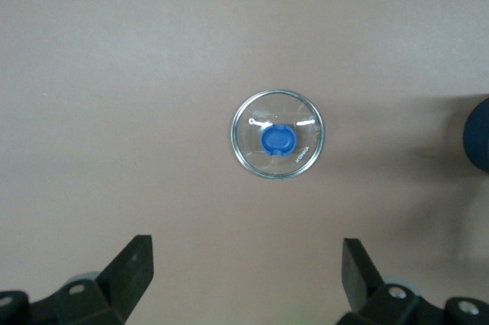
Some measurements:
How far are the gripper fingertips from the blue lid knob?
=> That's about 38.3 cm.
